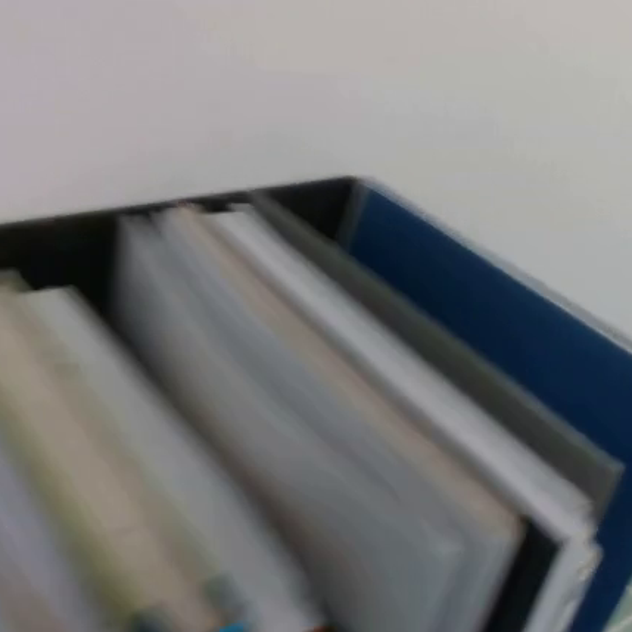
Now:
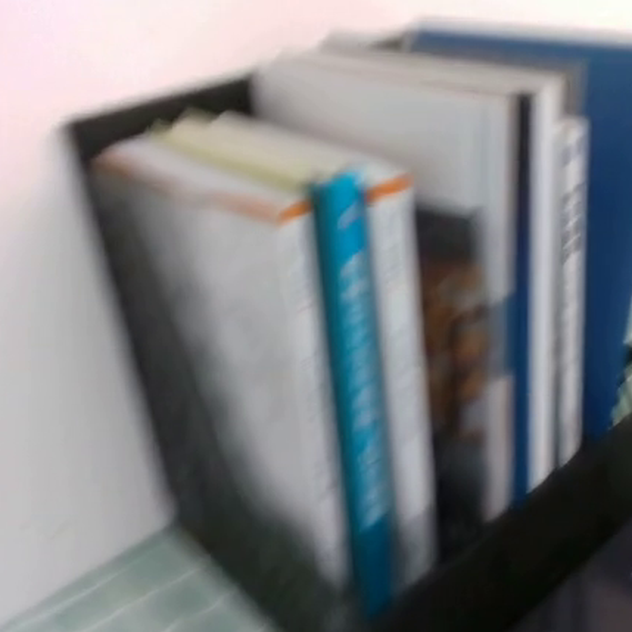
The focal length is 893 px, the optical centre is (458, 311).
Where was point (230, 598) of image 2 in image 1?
out of view
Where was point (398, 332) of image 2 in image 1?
out of view
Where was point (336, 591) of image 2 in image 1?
out of view
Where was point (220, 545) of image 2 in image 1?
out of view
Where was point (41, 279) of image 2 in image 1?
out of view
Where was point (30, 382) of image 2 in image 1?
out of view
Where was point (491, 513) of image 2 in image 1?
out of view
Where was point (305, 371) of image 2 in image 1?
out of view
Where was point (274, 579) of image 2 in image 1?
out of view
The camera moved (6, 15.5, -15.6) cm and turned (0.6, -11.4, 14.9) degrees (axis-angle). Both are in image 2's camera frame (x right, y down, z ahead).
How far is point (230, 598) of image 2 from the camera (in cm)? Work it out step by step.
Same point in image 1: out of view, so can't triangulate
Depth by eye: about 55.1 cm
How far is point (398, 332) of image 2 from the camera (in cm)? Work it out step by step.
Same point in image 1: out of view, so can't triangulate
Depth by eye: about 41.6 cm
